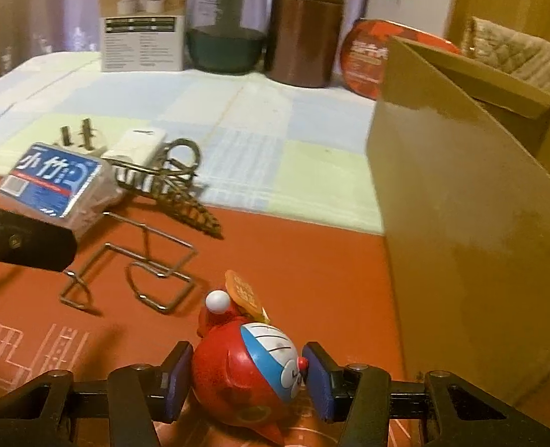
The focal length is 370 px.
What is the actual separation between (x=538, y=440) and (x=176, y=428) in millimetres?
141

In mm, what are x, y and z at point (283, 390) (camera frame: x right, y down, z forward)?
(3, 55, 116)

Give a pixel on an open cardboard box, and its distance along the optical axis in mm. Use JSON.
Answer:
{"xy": [500, 224], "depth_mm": 116}

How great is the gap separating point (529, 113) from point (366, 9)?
1.091m

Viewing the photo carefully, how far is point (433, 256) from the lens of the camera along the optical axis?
0.574ft

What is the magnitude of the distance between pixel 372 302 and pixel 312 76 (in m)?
0.414

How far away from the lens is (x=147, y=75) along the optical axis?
0.517 metres

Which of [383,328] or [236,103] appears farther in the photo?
[236,103]

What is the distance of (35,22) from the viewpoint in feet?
4.113

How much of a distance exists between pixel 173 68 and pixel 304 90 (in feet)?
0.662

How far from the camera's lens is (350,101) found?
20.64 inches

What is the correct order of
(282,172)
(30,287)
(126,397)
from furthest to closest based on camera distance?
(282,172), (30,287), (126,397)

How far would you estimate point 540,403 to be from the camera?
8.6 centimetres

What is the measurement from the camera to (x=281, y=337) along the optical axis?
12.7 cm

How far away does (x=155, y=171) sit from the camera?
0.254 metres

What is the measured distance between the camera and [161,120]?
1.280 ft

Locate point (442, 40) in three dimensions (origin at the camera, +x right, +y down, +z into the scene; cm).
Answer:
(24.9, -27.5, 47.5)

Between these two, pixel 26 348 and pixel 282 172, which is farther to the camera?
pixel 282 172
